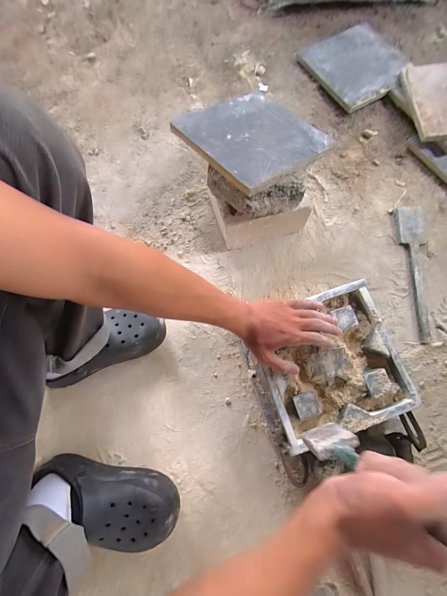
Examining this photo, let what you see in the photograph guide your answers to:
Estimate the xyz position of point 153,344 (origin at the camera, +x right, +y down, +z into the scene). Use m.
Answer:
(-0.142, 0.095, 0.521)

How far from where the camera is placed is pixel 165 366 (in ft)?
1.845

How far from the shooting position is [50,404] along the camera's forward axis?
54.5 cm

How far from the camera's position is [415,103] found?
0.675 m

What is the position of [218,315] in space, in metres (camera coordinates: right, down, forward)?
(-0.007, 0.023, 0.338)

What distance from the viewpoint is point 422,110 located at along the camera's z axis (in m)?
0.663

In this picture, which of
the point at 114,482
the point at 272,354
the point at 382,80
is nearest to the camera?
the point at 272,354

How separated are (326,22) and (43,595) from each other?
147.4 centimetres

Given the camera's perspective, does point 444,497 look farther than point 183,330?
No

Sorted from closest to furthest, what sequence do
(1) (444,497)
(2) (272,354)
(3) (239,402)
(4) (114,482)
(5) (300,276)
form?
(1) (444,497) → (2) (272,354) → (4) (114,482) → (3) (239,402) → (5) (300,276)

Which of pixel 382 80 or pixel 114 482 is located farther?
pixel 382 80

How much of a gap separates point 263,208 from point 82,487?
23.27 inches

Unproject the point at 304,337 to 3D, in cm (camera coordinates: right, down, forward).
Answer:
(12.6, 6.2, 39.8)

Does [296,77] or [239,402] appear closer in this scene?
[239,402]

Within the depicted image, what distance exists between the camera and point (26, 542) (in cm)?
34.3

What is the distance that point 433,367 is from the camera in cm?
55.0

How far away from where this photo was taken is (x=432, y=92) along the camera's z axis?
26.83 inches

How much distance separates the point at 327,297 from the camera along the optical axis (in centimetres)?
46.1

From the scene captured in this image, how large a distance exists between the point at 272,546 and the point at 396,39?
1273mm

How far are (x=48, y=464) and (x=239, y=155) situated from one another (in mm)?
672

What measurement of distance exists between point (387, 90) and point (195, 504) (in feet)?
3.687

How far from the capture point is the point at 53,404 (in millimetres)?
545

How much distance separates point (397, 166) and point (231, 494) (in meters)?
0.870
